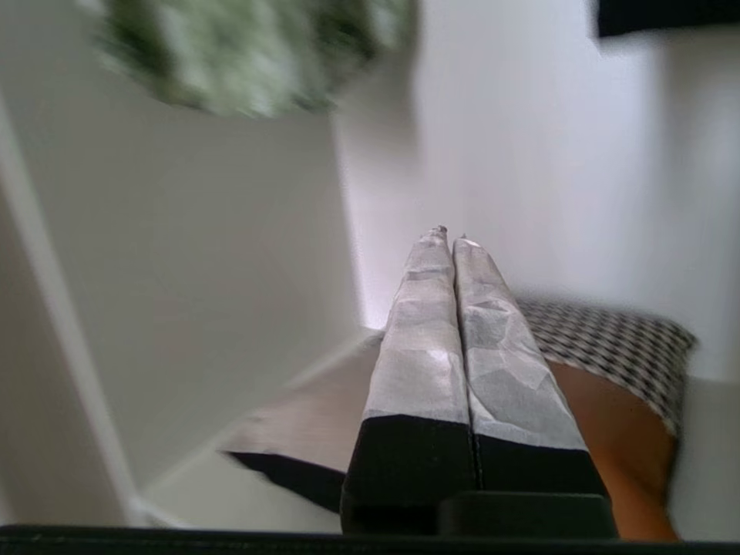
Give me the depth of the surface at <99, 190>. 21.0 inches
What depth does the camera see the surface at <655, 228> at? 21.5 inches
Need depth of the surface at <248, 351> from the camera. 27.4 inches
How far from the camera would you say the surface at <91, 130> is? 20.6 inches
